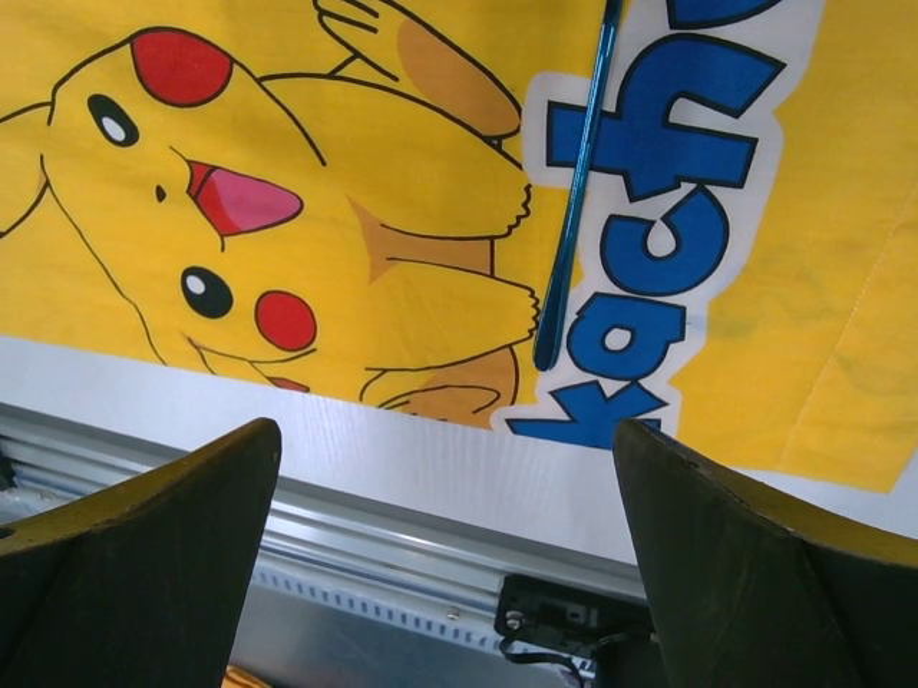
[request] Compared with the jaws, is the blue-handled utensil at 574,187 on the left or the right?
[reply] Right.
[request] fingertips to the blue-handled utensil at 574,187, forward component along the gripper's axis only? I need it in cm. A rough figure will do. Say it as you would aloud.
[reply] Nine centimetres.
